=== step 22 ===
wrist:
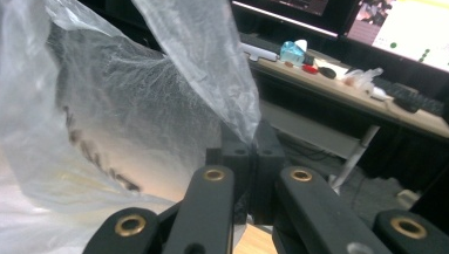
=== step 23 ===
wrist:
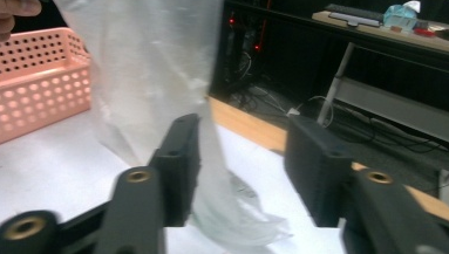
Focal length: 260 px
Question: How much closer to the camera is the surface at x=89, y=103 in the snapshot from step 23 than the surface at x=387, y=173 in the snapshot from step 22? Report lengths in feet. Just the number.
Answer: 4.7

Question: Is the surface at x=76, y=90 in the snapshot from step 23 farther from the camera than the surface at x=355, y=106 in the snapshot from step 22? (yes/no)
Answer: No

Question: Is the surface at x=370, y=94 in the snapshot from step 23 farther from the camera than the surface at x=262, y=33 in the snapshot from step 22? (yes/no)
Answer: No

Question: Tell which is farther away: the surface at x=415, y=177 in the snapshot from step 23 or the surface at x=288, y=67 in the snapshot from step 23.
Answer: surface at x=288, y=67 in the snapshot from step 23

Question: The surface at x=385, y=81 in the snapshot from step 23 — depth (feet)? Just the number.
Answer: 5.2

